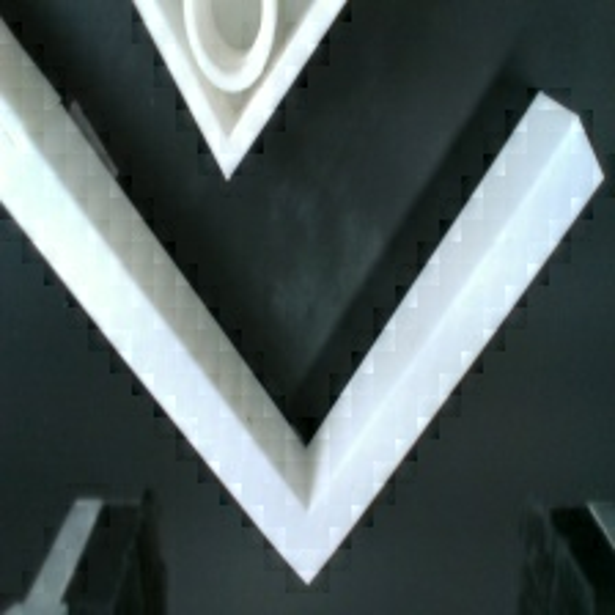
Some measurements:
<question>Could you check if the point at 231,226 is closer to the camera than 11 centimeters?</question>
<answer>No</answer>
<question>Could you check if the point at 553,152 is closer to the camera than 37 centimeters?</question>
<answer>Yes</answer>
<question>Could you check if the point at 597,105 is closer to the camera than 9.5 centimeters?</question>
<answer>No</answer>
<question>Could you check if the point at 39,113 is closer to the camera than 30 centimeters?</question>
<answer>Yes</answer>
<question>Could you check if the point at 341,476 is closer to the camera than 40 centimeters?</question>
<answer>Yes</answer>
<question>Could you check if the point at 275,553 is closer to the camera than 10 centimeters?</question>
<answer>No</answer>
